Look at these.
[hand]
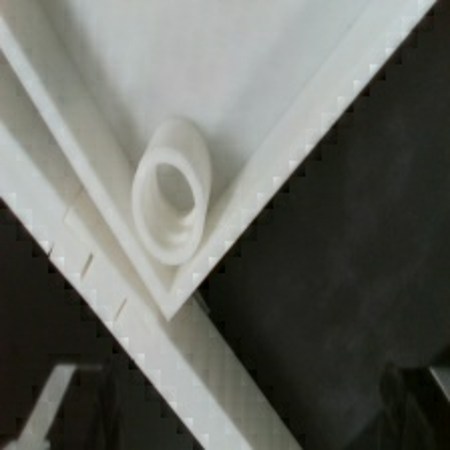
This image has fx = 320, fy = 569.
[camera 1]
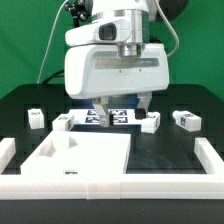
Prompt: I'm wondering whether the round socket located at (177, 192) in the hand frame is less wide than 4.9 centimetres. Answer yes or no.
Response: yes

